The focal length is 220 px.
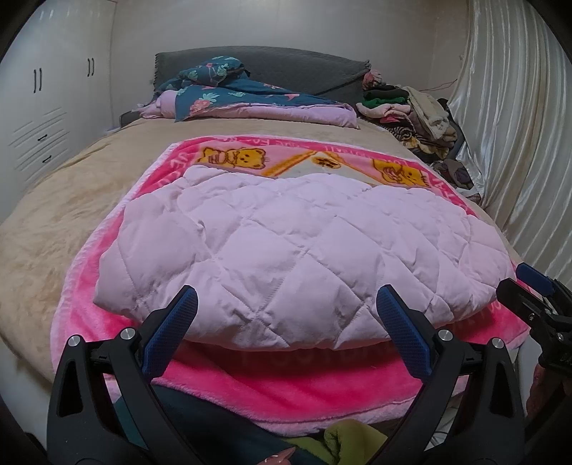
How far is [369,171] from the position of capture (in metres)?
0.66

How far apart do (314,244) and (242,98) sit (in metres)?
1.31

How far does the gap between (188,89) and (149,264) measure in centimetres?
150.9

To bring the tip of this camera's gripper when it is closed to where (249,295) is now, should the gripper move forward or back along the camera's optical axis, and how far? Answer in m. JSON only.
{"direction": "forward", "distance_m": 0.046}

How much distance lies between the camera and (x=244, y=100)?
3.885ft

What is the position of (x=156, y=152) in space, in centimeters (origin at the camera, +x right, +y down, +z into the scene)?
(-48.3, -28.4, 68.9)

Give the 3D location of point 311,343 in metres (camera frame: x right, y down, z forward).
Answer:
(0.024, 0.105, 0.181)

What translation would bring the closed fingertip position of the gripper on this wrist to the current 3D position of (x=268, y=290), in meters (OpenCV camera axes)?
(-0.014, 0.017, 0.050)

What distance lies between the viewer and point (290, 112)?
121.6 centimetres

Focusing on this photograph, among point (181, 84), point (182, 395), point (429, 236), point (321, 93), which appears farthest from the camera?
point (321, 93)

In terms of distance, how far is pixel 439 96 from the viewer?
5.228ft

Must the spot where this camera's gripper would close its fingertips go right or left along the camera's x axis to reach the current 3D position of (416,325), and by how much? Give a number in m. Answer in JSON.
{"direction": "right", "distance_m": 0.055}

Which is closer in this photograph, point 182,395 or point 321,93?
point 182,395

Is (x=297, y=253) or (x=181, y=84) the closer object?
(x=297, y=253)

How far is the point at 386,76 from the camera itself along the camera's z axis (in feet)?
5.92

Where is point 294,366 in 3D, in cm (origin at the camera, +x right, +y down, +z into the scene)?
(1.0, 14.8, 20.3)

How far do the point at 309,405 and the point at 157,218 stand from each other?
25.2 cm

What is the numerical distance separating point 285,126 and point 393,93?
1.21 meters

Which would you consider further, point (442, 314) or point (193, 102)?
point (193, 102)

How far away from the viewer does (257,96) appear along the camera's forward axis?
124.9 centimetres

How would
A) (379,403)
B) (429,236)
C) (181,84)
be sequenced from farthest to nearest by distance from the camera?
(181,84) → (429,236) → (379,403)

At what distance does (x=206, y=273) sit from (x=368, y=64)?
2434mm

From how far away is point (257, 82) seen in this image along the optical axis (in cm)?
134.1

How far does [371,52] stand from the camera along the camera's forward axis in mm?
1652

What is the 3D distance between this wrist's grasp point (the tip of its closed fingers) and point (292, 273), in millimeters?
60

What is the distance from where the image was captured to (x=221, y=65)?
1.16m

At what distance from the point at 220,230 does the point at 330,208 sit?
0.432 ft
